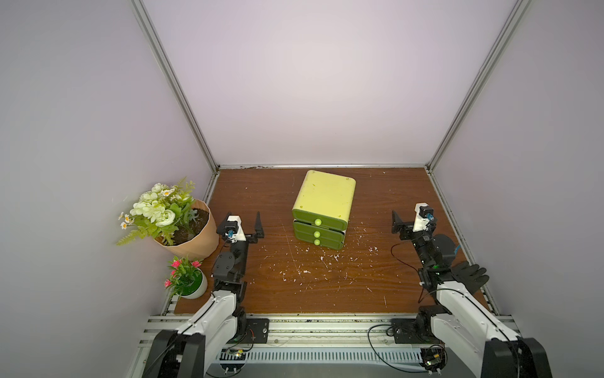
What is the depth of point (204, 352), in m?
0.44
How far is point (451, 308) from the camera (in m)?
0.56
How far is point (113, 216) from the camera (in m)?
0.64
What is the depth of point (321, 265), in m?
0.90
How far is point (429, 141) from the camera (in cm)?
113.9
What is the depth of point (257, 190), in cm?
114.3
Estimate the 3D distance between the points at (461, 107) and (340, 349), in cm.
105.4
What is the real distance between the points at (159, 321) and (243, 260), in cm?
40.4
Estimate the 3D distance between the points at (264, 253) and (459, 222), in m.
0.89
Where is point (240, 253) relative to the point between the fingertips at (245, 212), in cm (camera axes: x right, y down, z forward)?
0.9, 11.5, -8.6
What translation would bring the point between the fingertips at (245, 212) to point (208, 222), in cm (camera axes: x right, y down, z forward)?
-14.2, 3.8, 3.8
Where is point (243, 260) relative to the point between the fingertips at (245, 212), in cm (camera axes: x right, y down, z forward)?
1.9, 13.7, -8.3
